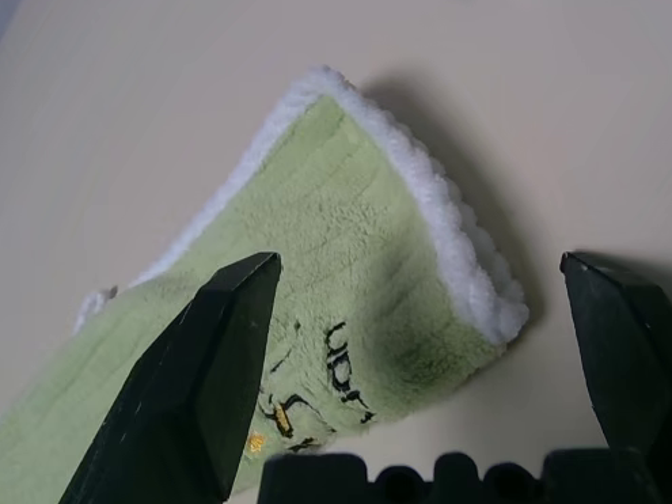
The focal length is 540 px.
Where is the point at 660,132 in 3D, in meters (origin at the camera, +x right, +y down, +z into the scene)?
(0.077, -0.028, 0.122)

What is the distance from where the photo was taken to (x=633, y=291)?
0.094 m

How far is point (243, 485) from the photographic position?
0.632 feet

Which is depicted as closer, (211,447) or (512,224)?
(211,447)

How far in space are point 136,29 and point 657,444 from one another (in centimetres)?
46.5

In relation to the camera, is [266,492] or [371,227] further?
[371,227]

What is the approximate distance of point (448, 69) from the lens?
176 millimetres

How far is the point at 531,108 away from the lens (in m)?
0.150

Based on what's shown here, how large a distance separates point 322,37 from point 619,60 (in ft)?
0.455

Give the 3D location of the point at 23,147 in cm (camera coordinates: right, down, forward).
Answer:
(-36.7, -12.3, 64.1)

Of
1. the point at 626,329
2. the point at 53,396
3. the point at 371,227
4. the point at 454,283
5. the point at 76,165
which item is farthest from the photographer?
the point at 76,165

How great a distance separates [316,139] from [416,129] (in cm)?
3.4

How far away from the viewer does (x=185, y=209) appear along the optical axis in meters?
0.291

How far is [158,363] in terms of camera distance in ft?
0.280

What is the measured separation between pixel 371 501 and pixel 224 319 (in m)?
0.043

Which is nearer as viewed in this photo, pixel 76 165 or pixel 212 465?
pixel 212 465

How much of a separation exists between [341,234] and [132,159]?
0.248 m

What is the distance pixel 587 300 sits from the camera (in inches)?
4.28

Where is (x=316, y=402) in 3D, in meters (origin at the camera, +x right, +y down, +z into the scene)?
(-0.005, 0.042, 0.153)

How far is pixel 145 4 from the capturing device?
435 millimetres

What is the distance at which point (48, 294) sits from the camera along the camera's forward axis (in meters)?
0.426

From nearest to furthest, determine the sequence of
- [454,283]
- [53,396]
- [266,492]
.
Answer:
[266,492] → [454,283] → [53,396]

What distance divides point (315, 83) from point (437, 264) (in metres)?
0.078
